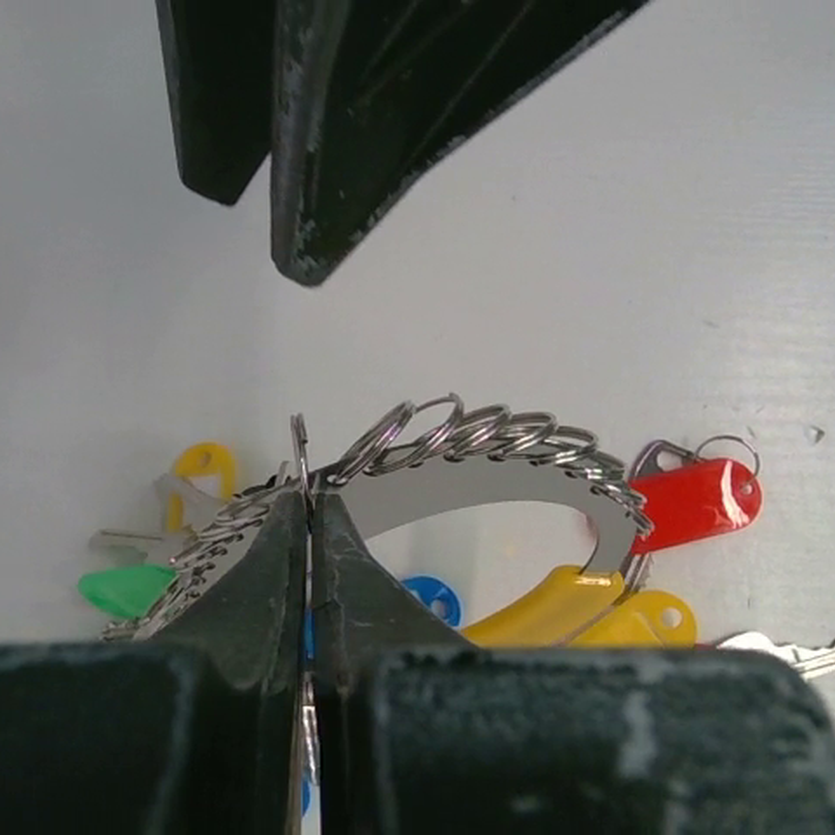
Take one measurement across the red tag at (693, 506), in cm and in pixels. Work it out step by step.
Actual span ≈ 2.2 cm
Edge pixels: (683, 466), (702, 538)
Apparent span = √((702 − 683)² + (538 − 466)²) = 74 px
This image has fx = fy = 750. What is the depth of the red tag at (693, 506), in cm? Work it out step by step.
Distance = focal length × actual span ÷ apparent span = 750 × 2.2 ÷ 74 = 22.3 cm
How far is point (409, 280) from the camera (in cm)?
25.8
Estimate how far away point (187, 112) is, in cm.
13.6
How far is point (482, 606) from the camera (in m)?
0.233
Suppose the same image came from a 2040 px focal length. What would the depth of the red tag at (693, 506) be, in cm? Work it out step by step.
Distance = focal length × actual span ÷ apparent span = 2040 × 2.2 ÷ 74 = 60.6 cm
